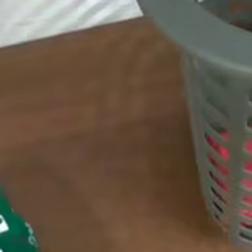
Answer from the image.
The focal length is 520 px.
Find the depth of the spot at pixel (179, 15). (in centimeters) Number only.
20.8
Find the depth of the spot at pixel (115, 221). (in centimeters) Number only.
46.7
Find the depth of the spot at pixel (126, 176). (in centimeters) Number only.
49.6
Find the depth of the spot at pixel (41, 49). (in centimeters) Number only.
61.5
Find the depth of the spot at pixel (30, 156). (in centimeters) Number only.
52.1
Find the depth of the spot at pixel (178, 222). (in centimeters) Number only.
46.1
